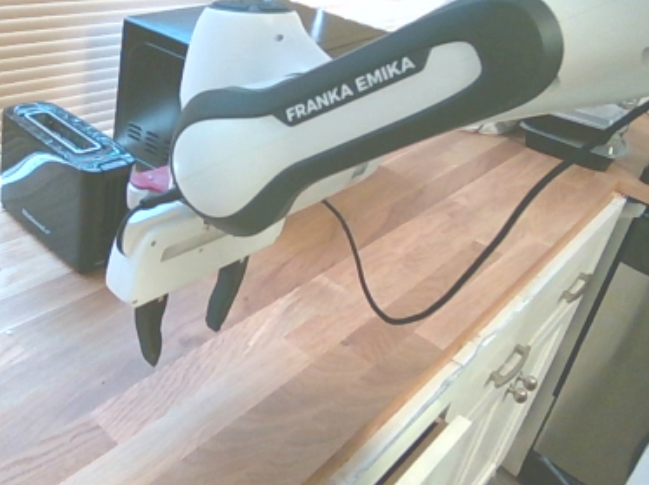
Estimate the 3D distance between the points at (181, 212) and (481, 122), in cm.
28.6
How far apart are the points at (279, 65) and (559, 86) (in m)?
0.221
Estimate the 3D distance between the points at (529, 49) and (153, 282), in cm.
36.3
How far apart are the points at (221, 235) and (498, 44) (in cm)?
34.8
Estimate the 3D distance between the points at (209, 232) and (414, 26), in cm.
31.0
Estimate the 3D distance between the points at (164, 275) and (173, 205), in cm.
6.1
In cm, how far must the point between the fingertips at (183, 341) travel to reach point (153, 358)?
5.1
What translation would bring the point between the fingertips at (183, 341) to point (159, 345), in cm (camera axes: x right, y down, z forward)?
-1.9, -1.0, -4.9
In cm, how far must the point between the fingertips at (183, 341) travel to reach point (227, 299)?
6.0
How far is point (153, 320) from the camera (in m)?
0.625
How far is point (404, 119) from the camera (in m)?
0.374
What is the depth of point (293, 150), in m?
0.413
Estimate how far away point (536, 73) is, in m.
0.342
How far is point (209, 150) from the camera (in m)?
0.438
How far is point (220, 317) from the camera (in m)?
0.712
